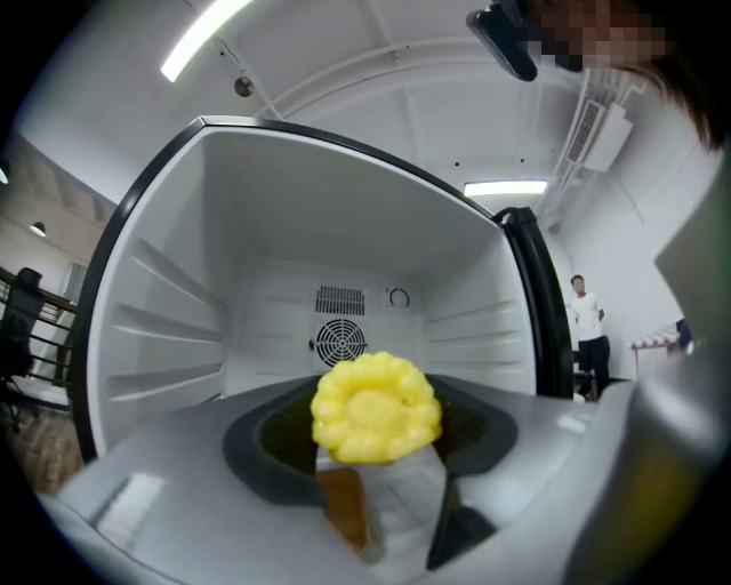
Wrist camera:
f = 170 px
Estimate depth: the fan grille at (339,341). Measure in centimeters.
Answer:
28.1 centimeters
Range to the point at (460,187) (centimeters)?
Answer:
245.6 centimeters
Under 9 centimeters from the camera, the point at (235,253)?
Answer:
no
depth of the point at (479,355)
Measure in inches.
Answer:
9.0 inches
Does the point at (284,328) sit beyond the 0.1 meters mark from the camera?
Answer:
yes
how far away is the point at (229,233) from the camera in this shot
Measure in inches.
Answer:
6.9 inches
